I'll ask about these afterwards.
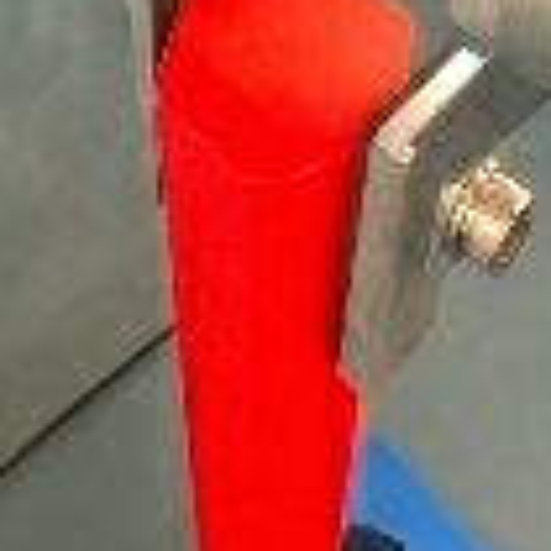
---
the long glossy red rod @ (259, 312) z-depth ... 13.6 cm.
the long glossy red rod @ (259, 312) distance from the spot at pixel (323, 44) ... 3.3 cm.
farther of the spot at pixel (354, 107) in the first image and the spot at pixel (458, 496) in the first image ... The spot at pixel (458, 496) in the first image.
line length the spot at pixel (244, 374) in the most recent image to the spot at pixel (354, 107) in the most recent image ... 4.1 cm.
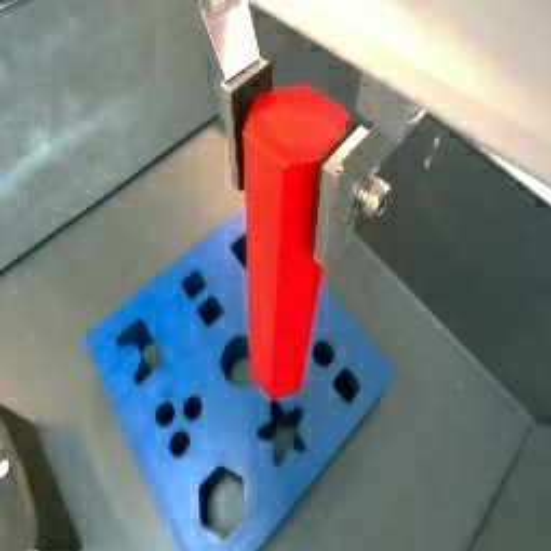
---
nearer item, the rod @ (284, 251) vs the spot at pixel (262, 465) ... The rod @ (284, 251).
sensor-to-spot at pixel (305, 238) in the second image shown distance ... 13.5 cm.
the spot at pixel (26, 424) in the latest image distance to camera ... 34.4 cm.
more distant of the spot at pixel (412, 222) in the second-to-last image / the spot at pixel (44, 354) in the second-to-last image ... The spot at pixel (44, 354) in the second-to-last image.
